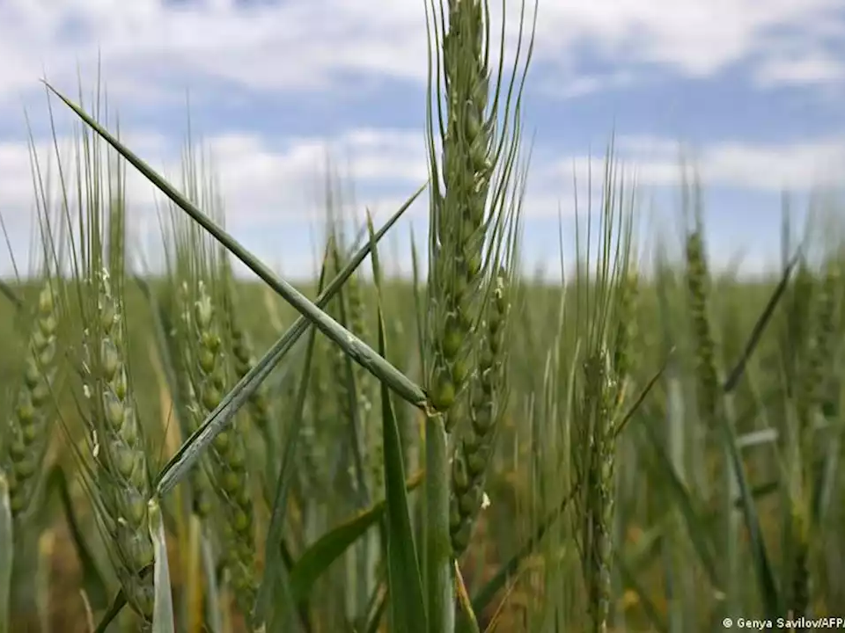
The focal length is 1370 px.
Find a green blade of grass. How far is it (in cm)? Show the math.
Location: (266, 272)
Opposite edges: (49, 87), (428, 408)
Apparent size = sqrt((428 - 49)^2 + (408 - 87)^2) = 497 px
Real size: about 12.5 cm
Depth = focal length * real size / apparent size = 1370 * 12.5 / 497 = 34.5 cm
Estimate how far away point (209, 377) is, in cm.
42.1
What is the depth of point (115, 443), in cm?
36.2
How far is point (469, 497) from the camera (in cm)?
39.2
